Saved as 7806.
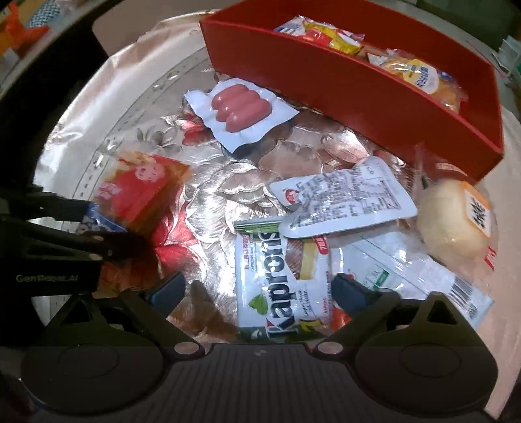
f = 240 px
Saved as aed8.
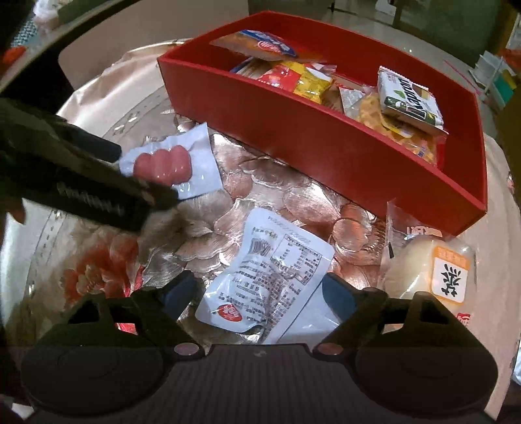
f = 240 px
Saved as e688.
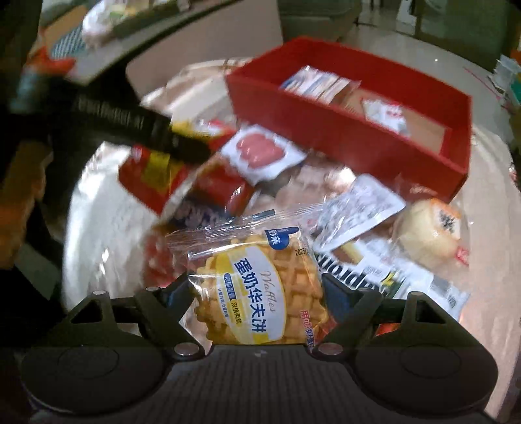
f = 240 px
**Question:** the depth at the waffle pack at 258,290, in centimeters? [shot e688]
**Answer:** The depth is 11.2 centimetres.

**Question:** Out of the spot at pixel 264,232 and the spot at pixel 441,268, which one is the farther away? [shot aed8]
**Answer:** The spot at pixel 264,232 is the farther one.

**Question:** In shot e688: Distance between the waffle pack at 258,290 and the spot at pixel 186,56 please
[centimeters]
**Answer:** They're about 50.4 centimetres apart.

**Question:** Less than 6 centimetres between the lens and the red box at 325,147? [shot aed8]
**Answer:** No.

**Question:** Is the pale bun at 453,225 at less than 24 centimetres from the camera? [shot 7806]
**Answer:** Yes.

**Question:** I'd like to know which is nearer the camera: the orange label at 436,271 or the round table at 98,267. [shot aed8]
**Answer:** The orange label is nearer.

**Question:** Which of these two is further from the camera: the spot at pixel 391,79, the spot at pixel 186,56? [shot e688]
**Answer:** The spot at pixel 186,56 lies farther out.

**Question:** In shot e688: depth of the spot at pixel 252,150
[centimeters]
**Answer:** That's 26.2 centimetres.

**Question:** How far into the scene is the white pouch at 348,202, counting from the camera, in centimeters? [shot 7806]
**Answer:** I'd estimate 14.1 centimetres.

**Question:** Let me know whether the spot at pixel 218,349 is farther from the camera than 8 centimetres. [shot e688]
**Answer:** No.

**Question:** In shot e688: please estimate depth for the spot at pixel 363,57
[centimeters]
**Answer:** The spot at pixel 363,57 sits about 26.8 centimetres away.

